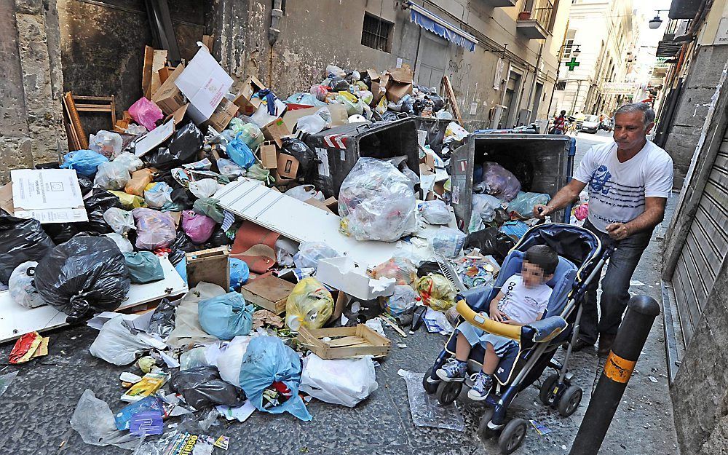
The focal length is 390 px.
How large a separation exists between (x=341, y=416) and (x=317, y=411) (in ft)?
0.44

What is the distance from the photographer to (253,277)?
3.41 meters

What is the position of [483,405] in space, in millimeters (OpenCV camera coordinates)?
(699, 1041, 2293)

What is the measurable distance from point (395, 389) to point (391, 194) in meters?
1.90

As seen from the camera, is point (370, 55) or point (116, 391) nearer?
point (116, 391)

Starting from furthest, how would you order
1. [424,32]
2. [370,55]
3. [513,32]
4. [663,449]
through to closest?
[513,32], [424,32], [370,55], [663,449]

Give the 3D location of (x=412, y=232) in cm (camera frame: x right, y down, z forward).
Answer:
(49, 5, 399)

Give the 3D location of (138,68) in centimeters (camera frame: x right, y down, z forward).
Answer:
(-297, -210, 519)

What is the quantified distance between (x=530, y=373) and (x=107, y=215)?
3.52 meters

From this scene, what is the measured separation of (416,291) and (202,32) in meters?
4.94

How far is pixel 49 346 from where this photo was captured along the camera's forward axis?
7.94 feet

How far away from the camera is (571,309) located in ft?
6.85

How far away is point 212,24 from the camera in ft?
18.2

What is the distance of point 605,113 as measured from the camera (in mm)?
57344

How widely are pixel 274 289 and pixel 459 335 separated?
5.14ft

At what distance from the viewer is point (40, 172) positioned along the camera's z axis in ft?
11.5

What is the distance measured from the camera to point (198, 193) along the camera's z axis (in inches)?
152

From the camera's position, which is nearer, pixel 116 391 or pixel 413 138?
pixel 116 391

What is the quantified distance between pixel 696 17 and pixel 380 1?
36.8ft

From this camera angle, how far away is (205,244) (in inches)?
153

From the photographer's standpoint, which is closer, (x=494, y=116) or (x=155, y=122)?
(x=155, y=122)

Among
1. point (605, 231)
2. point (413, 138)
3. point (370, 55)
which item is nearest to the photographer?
point (605, 231)

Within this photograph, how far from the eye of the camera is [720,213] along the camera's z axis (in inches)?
125
